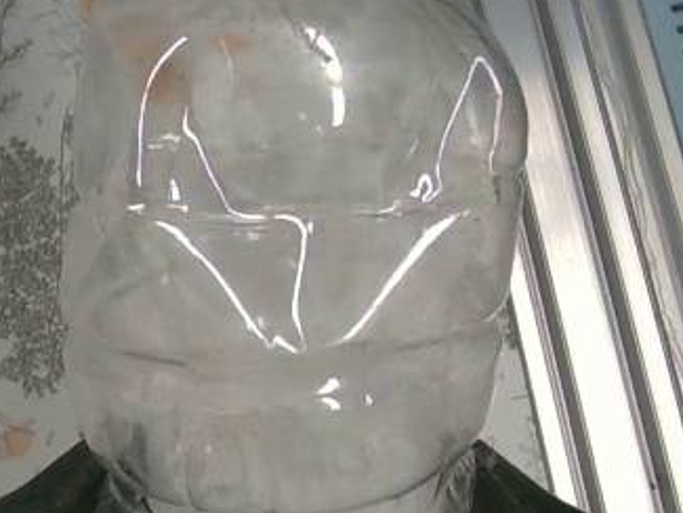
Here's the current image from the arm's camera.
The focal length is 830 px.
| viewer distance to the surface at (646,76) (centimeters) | 39.1 |
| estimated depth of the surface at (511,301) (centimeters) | 35.8 |
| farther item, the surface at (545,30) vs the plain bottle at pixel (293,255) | surface at (545,30) |
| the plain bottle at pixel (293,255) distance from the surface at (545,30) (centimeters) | 34.3 |
